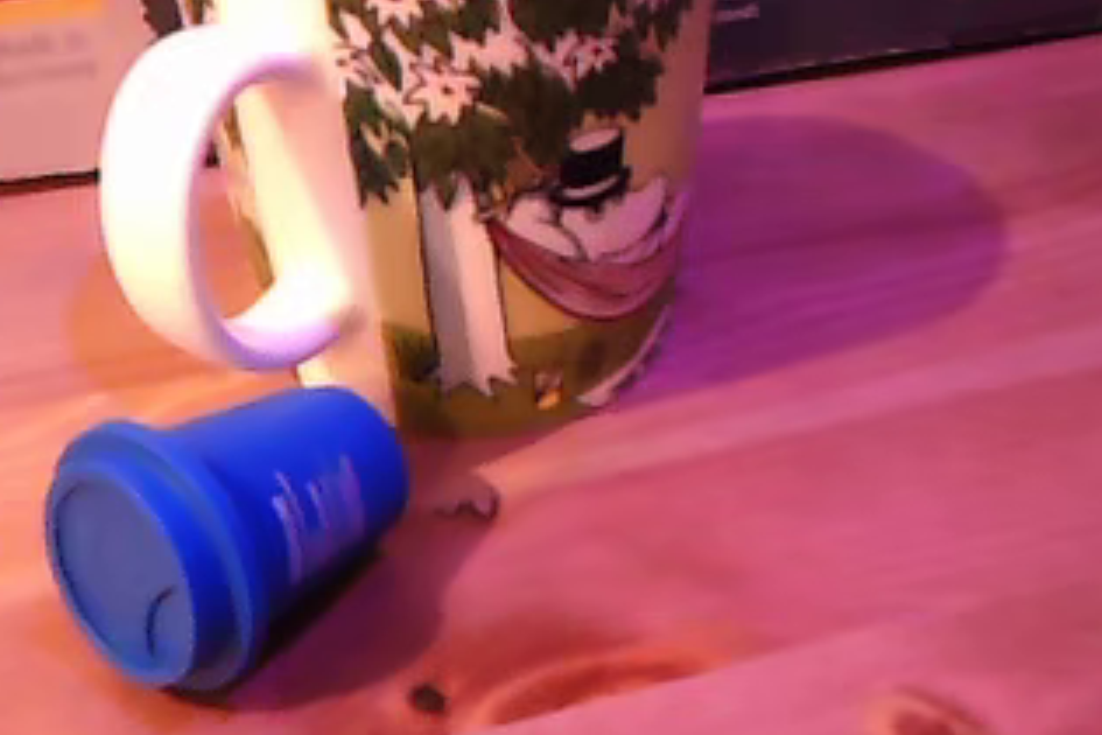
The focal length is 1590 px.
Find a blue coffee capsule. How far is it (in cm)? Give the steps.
Location: (187, 530)
Edge pixels: (54, 575), (396, 516)
Span in pixels = sqrt((396 - 54)^2 + (575 - 516)^2) = 347 px
Actual span ≈ 4.6 cm
Depth = focal length * actual span / span in pixels = 1590 * 4.6 / 347 = 21.1 cm
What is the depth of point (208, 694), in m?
0.216
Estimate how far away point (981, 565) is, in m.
0.237
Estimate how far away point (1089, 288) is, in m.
0.294
